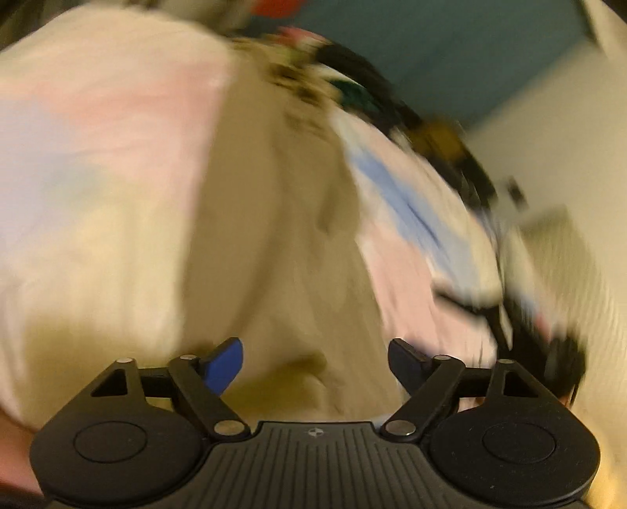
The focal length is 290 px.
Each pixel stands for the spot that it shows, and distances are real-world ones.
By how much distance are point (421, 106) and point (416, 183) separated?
51.24 inches

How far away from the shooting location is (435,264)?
58.6cm

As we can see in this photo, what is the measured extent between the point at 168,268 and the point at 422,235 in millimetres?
537

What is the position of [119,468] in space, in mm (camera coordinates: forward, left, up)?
(40, 40, -40)

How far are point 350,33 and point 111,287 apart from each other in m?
1.711

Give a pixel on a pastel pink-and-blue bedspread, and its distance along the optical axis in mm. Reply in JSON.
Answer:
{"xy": [98, 117], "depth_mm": 203}

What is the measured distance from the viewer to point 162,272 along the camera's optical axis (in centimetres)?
20.6

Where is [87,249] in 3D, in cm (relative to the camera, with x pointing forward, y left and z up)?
(16.4, 16.5, 1.7)

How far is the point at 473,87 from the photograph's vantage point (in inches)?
56.48

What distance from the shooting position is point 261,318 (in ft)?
0.755

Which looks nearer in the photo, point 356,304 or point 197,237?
point 197,237

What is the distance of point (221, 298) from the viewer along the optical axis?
225 millimetres

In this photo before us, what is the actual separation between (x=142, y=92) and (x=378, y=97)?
1.258m

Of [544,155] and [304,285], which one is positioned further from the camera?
[544,155]

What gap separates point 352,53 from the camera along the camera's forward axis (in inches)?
41.20

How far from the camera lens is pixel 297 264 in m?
0.278

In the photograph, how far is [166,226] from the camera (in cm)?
22.3

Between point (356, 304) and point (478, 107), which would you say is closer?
point (356, 304)
